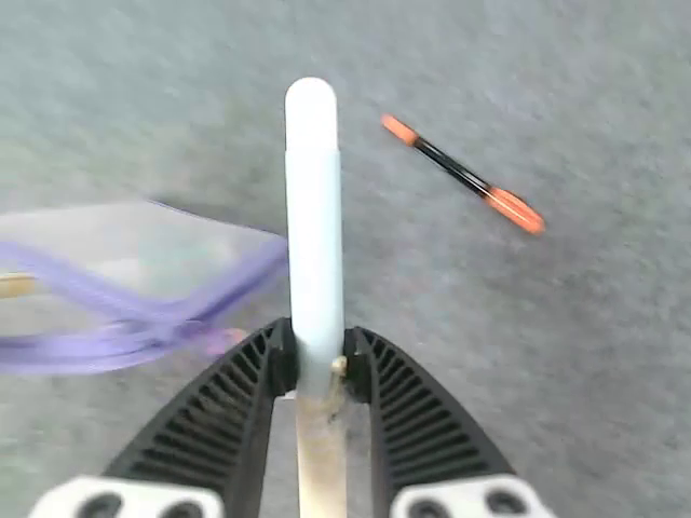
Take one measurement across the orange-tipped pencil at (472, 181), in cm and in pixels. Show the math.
True span ≈ 14.6 cm
Edges: (381, 120), (544, 229)
Apparent span = √((544 − 381)² + (229 − 120)²) = 196 px
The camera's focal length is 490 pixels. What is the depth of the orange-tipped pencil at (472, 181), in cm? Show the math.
Distance = focal length × true span / apparent span = 490 × 14.6 / 196 = 36.5 cm
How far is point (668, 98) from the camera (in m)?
0.365
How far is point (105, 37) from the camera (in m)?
0.416
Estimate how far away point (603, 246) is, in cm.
34.0
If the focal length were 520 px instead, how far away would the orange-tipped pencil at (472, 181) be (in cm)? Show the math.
Distance = focal length × true span / apparent span = 520 × 14.6 / 196 = 38.7 cm
